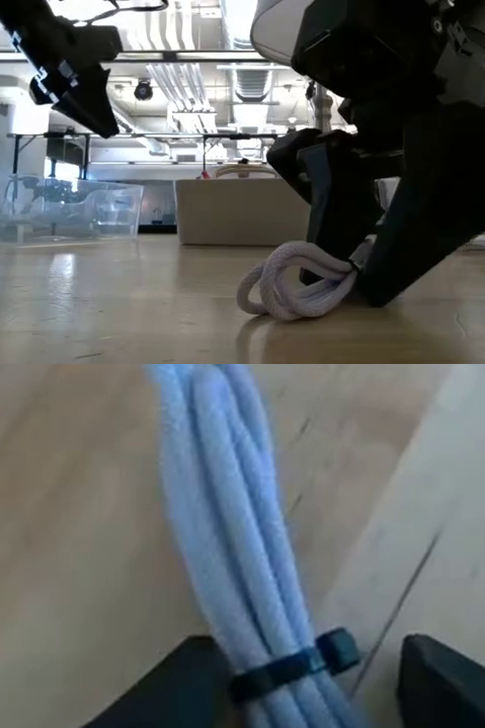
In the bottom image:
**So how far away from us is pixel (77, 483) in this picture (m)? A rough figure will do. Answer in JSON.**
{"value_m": 0.10}

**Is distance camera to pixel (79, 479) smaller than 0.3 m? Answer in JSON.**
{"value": true}

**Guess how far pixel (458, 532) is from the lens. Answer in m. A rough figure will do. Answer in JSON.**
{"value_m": 0.10}

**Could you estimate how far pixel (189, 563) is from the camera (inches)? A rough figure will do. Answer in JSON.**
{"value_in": 4}

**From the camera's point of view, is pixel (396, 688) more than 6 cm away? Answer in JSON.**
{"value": true}

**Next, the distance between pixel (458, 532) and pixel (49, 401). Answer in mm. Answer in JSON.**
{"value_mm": 64}

